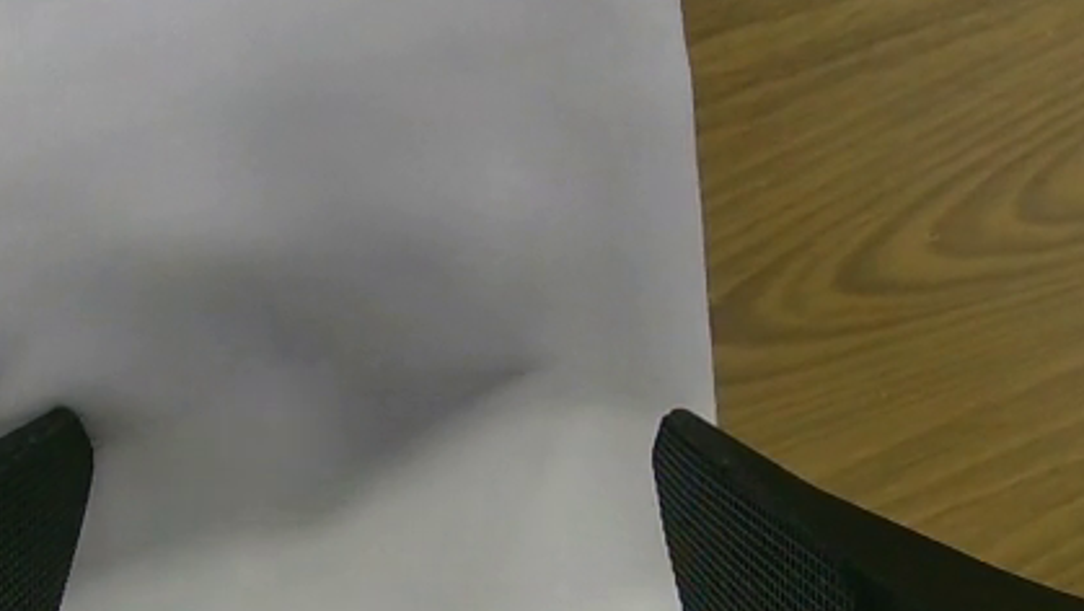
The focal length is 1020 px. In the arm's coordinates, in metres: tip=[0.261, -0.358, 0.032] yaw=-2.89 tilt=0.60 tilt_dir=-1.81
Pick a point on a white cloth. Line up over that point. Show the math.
White cloth: pixel (174, 53)
Where the gripper would land: (337, 387)
Offset right in the picture ≈ -0.022 m
Offset up in the picture ≈ 0.054 m
Picture right, in the arm's axes = (cos(yaw), sin(yaw)) = (cos(-2.89), sin(-2.89)) = (-0.969, -0.249)
Picture up, in the arm's axes = (-sin(yaw), cos(yaw)) = (0.249, -0.969)
Move = offset right * picture right + offset up * picture up = -0.022 * (-0.969, -0.249) + 0.054 * (0.249, -0.969) = (0.035, -0.047) m
Goal = tip + move = (0.261, -0.358) + (0.035, -0.047) = (0.296, -0.405) m
Length of the move = sqrt(0.035^2 + (-0.047)^2) = 0.059 m
Lined up before the move (within 0.02 m)? 0.059 >= 0.02, so no
